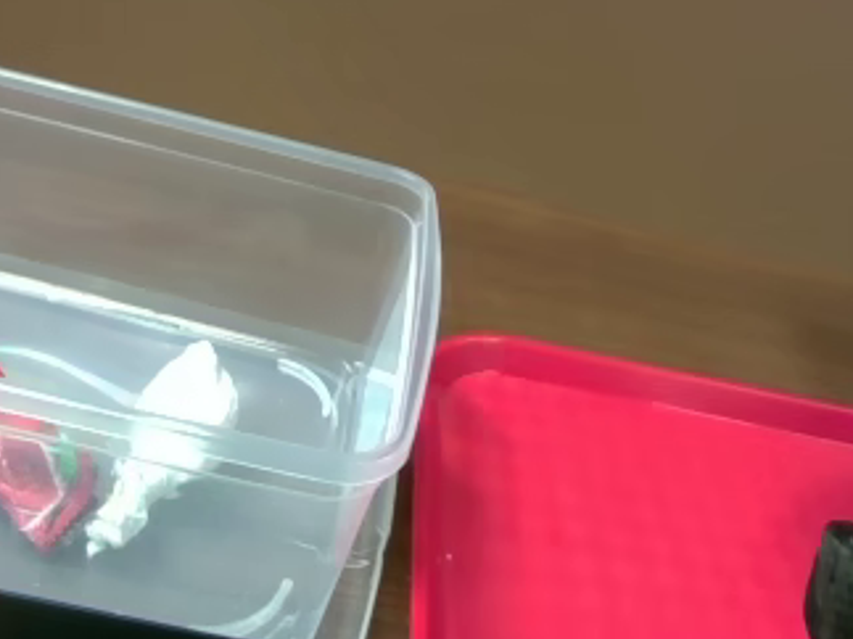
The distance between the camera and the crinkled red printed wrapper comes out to 29 centimetres.
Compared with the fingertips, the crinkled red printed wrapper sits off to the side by 12 centimetres left.
